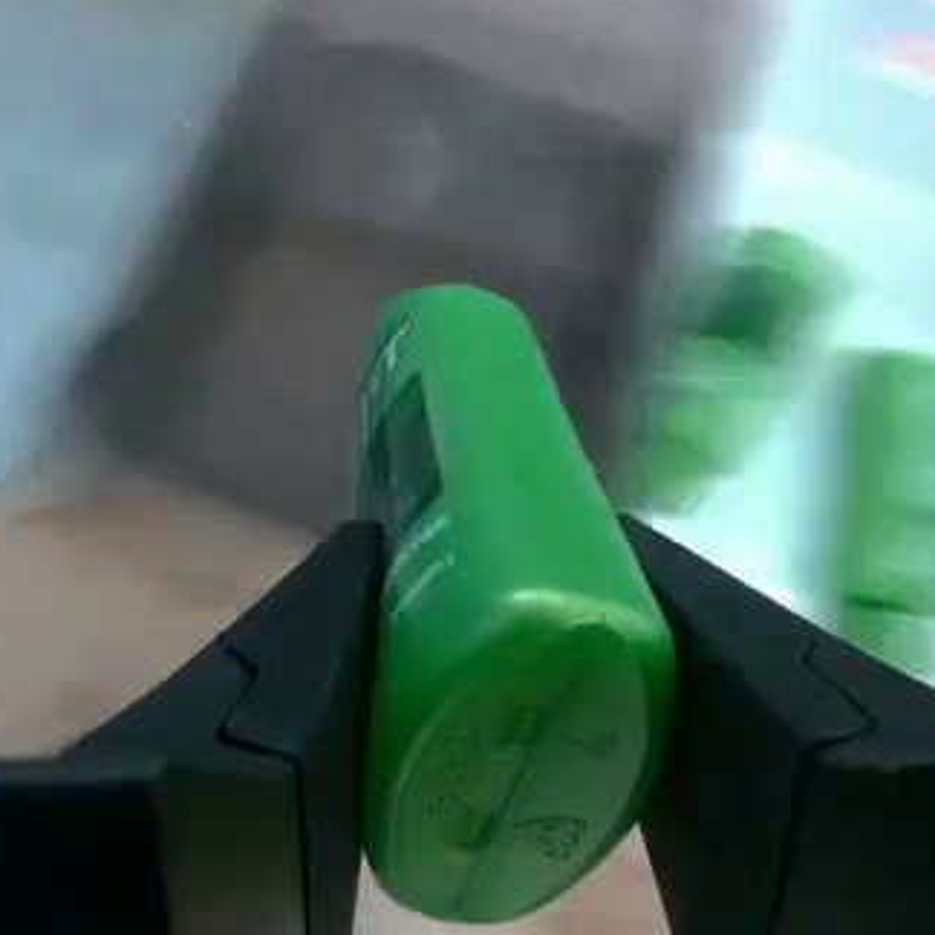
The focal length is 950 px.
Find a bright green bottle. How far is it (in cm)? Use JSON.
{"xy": [520, 717], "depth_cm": 7.7}
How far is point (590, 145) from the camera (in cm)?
32.3
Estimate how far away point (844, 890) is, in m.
0.056
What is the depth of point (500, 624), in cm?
7.4
